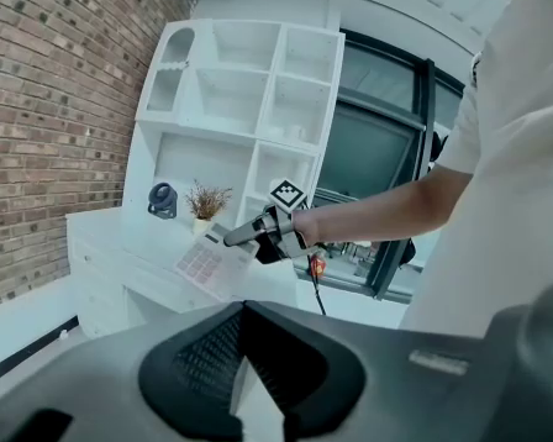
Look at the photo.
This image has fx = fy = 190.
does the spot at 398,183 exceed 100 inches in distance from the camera no
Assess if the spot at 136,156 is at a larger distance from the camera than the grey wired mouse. I don't see the grey wired mouse anywhere in the frame.
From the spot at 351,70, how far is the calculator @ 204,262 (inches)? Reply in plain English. It comes to 77.5 inches.
